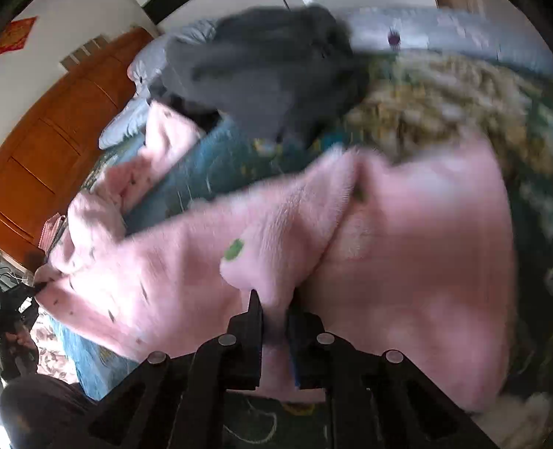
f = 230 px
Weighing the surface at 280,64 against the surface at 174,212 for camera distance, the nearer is the surface at 280,64.
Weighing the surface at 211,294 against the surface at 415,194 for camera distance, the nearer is the surface at 415,194.
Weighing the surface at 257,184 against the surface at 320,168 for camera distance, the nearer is the surface at 320,168.
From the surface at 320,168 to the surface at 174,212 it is 24.5 cm.
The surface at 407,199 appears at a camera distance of 12.8 cm.
